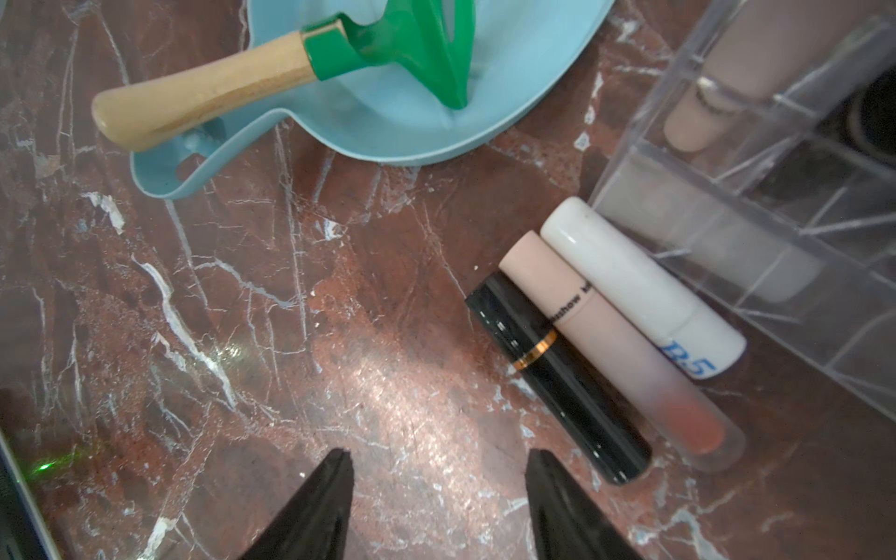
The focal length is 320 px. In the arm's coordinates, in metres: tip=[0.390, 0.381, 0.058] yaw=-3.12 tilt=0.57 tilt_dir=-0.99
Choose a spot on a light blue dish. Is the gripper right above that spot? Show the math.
Light blue dish: pixel (371, 113)
Where the gripper would land: (473, 406)
Gap right in the picture ≈ -0.048 m
Gap up in the picture ≈ 0.126 m
Picture right, in the arm's axes = (cos(yaw), sin(yaw)) = (cos(-3.12), sin(-3.12)) = (-1.000, -0.022)
Picture up, in the arm's axes = (-sin(yaw), cos(yaw)) = (0.022, -1.000)
Move = gap right · picture right + gap up · picture up = -0.048 · (-1.000, -0.022) + 0.126 · (0.022, -1.000) = (0.051, -0.125) m
New position = tip + move = (0.390, 0.381) + (0.051, -0.125) = (0.441, 0.256) m
Length of the move = √(0.051² + (-0.125)²) = 0.135 m
Lined up (within 0.02 m)? 0.135 ≥ 0.02, so no
